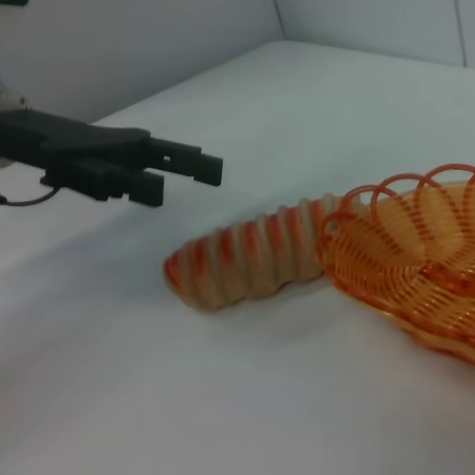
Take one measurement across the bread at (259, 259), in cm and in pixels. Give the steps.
Real size ≈ 5.6 cm
Edges: (246, 221), (272, 294)
Size in pixels = √((272 − 246)² + (294 − 221)²) = 77 px
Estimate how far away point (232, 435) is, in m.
0.33
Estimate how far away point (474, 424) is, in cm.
30.0
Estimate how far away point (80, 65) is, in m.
0.86
